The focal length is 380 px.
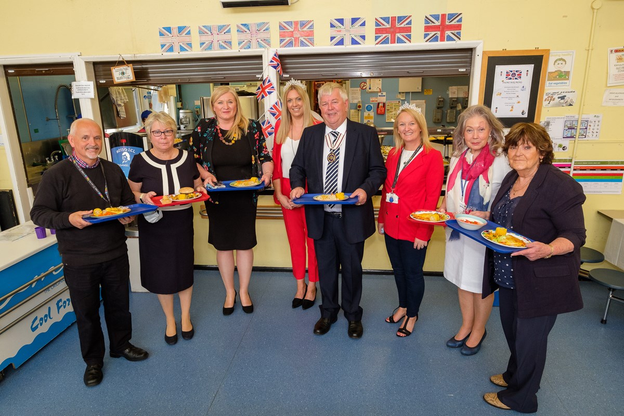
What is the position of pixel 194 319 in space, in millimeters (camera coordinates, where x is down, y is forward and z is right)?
(952, 3246, -1010)

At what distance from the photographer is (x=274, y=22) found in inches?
137

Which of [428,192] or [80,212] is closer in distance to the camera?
[80,212]

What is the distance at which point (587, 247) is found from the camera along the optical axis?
12.2 ft

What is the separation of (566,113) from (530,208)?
2.13 metres

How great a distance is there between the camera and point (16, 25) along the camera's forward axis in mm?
3670

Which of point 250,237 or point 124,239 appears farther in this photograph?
point 250,237

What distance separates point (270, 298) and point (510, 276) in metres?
2.17

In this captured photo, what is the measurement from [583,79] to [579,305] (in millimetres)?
2404

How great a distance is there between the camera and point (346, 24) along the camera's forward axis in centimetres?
340

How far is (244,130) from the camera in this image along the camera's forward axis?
9.88 ft

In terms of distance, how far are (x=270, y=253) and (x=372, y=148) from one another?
1.98 metres

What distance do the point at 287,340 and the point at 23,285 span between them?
1.91 metres

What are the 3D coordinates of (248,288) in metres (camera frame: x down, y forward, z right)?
(0.81, 3.81, -0.64)

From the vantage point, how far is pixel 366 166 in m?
2.72

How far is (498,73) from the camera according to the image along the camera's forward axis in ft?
11.1

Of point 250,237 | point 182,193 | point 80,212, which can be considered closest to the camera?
point 80,212

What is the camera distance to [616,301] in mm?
3291

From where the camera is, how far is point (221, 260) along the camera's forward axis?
10.6 feet

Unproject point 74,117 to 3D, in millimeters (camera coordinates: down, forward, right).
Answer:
(-1339, 5586, -3511)

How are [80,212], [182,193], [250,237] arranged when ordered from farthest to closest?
[250,237] → [182,193] → [80,212]

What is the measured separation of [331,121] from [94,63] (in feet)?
8.91

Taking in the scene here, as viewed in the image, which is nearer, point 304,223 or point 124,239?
point 124,239
